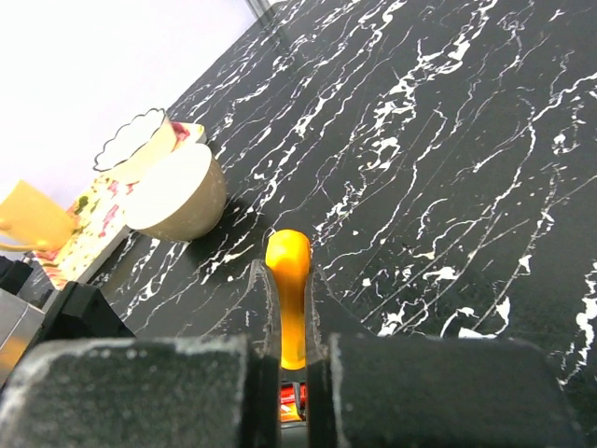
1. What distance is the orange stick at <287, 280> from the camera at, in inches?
From the viewpoint of this photo, the orange stick at <287, 280> is 5.0in away.
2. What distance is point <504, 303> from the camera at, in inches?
From the viewpoint of this photo, point <504, 303> is 8.5in away.
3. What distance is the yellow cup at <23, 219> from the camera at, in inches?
From the viewpoint of this photo, the yellow cup at <23, 219> is 20.2in away.
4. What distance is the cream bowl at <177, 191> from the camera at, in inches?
From the viewpoint of this photo, the cream bowl at <177, 191> is 16.7in away.
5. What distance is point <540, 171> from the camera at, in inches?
From the viewpoint of this photo, point <540, 171> is 10.0in away.
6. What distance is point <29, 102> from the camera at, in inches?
From the viewpoint of this photo, point <29, 102> is 24.1in away.
